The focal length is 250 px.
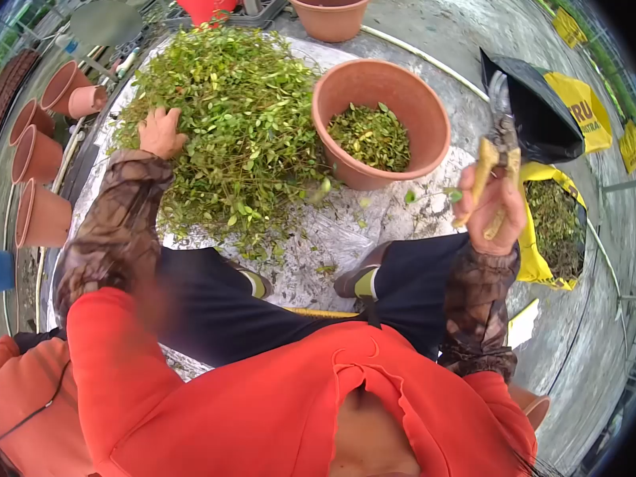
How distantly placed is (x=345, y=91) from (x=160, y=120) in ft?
1.40

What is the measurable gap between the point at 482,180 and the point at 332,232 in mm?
485

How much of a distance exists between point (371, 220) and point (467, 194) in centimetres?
46.1

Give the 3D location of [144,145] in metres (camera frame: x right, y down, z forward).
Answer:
(-0.274, -0.152, 0.298)

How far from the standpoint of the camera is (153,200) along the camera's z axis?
30.1cm

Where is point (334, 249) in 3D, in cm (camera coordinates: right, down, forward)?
(4.6, 3.0, 67.1)

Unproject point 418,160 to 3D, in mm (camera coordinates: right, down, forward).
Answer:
(248, -190, 543)

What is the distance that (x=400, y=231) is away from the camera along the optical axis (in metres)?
0.68

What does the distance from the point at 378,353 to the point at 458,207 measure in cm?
20.1

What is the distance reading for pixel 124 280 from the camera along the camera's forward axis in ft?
0.66

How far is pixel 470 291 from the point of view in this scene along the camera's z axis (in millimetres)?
270

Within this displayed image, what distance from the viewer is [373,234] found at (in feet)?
2.20

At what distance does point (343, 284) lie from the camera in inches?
23.38

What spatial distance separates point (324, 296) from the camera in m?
0.67

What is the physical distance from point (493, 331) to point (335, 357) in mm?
233

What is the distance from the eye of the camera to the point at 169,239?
65.6 cm

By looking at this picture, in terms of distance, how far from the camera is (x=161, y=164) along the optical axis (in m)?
0.27
